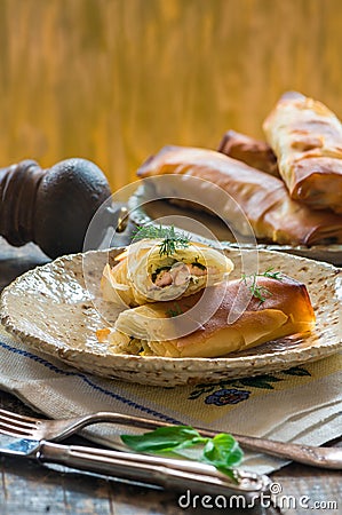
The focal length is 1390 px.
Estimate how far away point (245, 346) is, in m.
0.780
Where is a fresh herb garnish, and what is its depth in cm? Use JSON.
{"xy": [188, 440], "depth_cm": 69.4}
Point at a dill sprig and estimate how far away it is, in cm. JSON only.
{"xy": [166, 236], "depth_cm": 82.9}
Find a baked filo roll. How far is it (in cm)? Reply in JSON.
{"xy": [215, 333], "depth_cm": 76.9}
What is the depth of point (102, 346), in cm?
80.8
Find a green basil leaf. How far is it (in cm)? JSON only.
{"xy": [164, 440], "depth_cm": 69.5}
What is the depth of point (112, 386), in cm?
78.3
